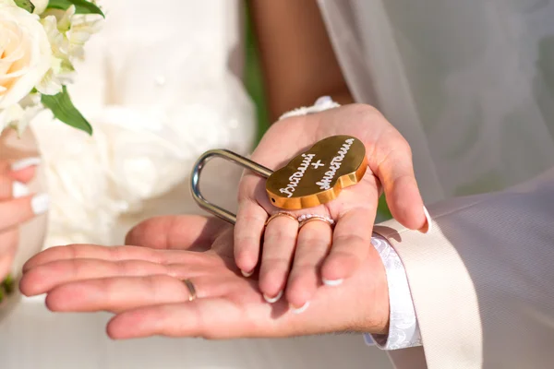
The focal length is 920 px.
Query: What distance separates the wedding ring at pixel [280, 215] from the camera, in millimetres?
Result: approximately 507 mm
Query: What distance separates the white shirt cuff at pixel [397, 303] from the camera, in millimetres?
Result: approximately 498 mm
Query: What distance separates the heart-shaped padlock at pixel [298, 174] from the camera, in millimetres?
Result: approximately 531 mm
